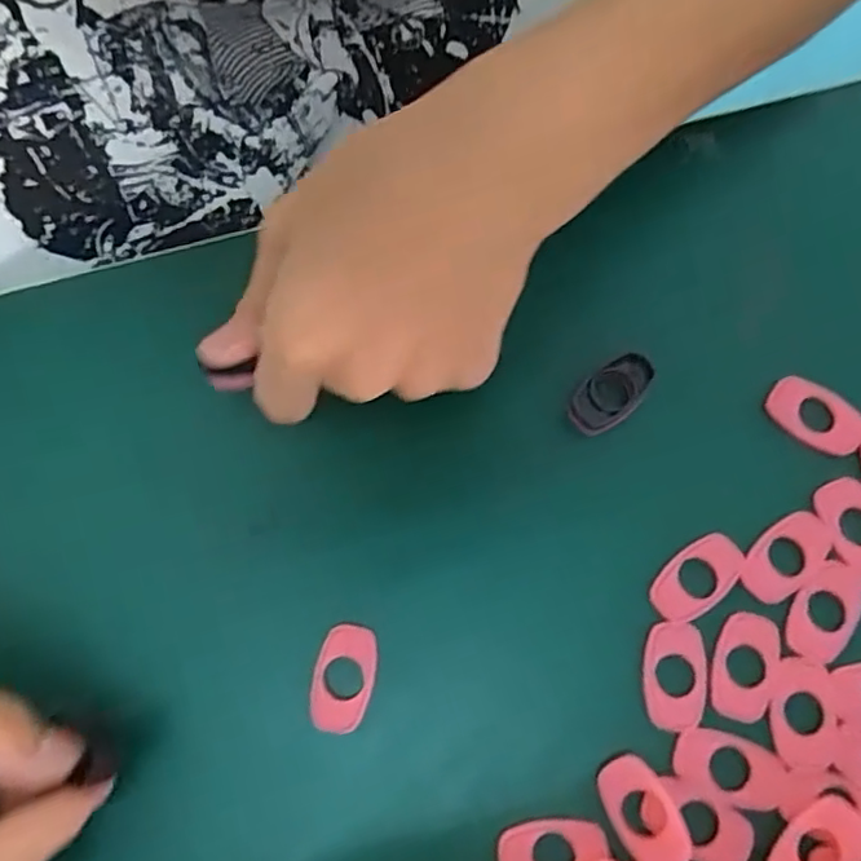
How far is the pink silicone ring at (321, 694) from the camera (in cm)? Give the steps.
Endpoints: (356, 624), (329, 733)
True size ≈ 3.6 cm
Size in pixels = √((356 − 329)² + (733 − 624)²) = 112 px
Focal length ≈ 720 px
Distance from the camera = focal length × true size ÷ size in pixels = 720 × 3.6 ÷ 112 = 23.1 cm
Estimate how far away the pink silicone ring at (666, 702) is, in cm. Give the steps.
Endpoints: (674, 622), (674, 732)
True size ≈ 3.5 cm
Size in pixels = 732 − 622 = 110 px
Distance from the camera = focal length × true size ÷ size in pixels = 720 × 3.5 ÷ 110 = 22.9 cm
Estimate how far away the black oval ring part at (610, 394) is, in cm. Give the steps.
Endpoints: (572, 425), (651, 363)
True size ≈ 3.5 cm
Size in pixels = √((651 − 572)² + (425 − 363)²) = 100 px
Distance from the camera = focal length × true size ÷ size in pixels = 720 × 3.5 ÷ 100 = 25.2 cm
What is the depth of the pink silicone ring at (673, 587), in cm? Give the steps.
Endpoints: (656, 612), (735, 545)
True size ≈ 3.4 cm
Size in pixels = √((735 − 656)² + (612 − 545)²) = 104 px
Distance from the camera = focal length × true size ÷ size in pixels = 720 × 3.4 ÷ 104 = 23.5 cm
